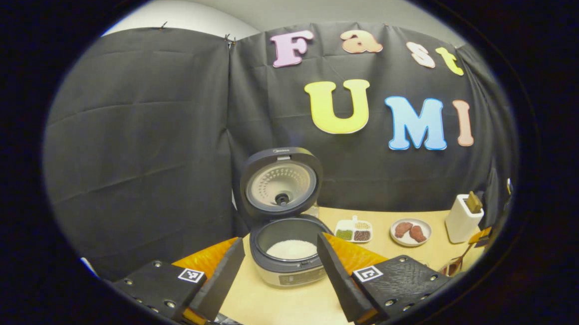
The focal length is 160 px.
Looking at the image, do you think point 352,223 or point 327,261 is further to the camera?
point 352,223

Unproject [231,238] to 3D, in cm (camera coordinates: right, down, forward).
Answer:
(-40.8, 61.8, 97.1)

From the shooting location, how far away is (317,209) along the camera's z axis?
0.656m

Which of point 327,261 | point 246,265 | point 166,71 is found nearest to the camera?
point 327,261

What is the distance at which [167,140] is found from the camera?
65.5 cm

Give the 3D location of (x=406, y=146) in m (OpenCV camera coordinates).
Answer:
(0.617, -0.092, 0.676)

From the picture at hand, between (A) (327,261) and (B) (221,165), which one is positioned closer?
(A) (327,261)

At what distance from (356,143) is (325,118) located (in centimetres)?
22.2

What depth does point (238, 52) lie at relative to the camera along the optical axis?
922 millimetres

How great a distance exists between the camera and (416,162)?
667 mm

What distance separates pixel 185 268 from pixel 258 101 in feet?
3.358

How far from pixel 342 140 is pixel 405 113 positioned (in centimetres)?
40.7

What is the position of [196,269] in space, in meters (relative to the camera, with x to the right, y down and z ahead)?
(-0.061, 0.082, 0.070)

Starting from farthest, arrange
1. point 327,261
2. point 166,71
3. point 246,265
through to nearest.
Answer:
point 166,71, point 246,265, point 327,261

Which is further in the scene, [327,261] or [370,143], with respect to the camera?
[370,143]

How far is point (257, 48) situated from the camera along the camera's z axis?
0.870 metres

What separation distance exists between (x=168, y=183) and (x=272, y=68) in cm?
101.1

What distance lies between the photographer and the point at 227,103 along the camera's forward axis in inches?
38.48

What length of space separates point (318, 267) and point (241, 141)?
0.901 m

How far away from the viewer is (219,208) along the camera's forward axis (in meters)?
0.923

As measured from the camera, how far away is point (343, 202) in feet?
2.761

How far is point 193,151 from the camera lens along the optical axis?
0.786 meters

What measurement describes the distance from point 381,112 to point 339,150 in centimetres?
33.4
